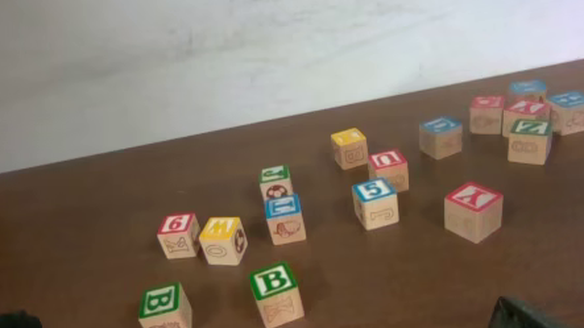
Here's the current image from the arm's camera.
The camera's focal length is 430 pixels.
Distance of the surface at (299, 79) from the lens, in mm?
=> 605 mm
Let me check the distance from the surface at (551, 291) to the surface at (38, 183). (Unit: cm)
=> 62.7 cm
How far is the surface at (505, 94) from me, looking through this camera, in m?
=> 0.555 m
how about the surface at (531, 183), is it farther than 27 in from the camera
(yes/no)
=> no
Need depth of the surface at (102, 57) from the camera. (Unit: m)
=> 0.583 m
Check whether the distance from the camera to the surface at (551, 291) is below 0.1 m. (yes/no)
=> no
